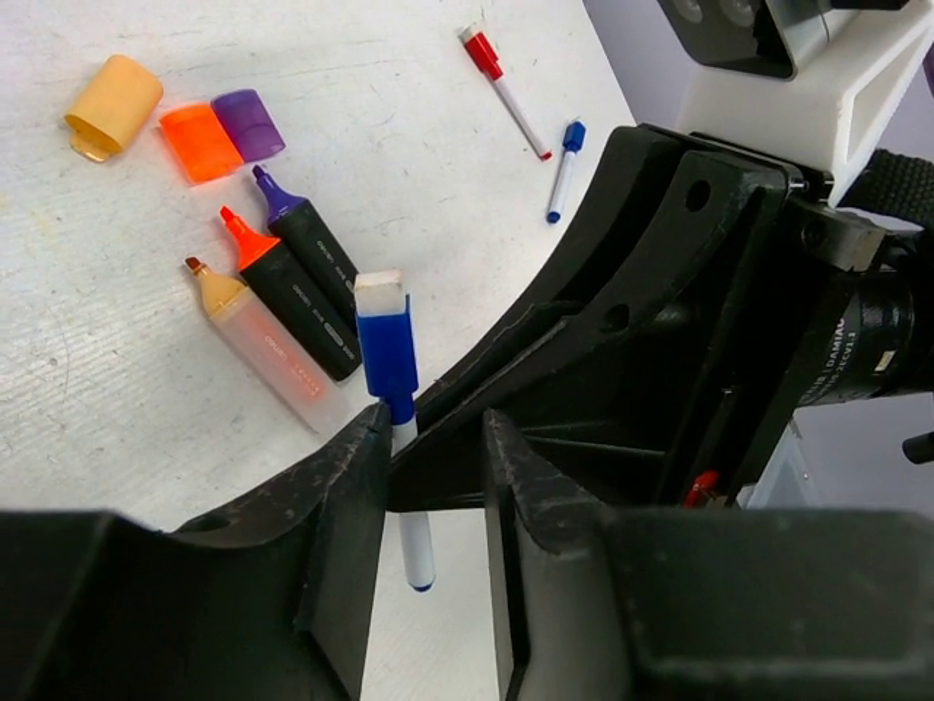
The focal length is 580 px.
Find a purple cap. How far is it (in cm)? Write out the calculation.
Location: (250, 124)
Edge pixels: (228, 135), (268, 113)
Span in pixels = sqrt((268 - 228)^2 + (135 - 113)^2) = 46 px
Actual span ≈ 2.4 cm
Distance = focal length * actual span / span in pixels = 580 * 2.4 / 46 = 30.3 cm
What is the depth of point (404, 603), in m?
0.304
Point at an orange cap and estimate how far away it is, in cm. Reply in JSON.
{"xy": [200, 142], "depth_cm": 26.3}
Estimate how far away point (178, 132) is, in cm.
25.9
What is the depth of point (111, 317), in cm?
23.8
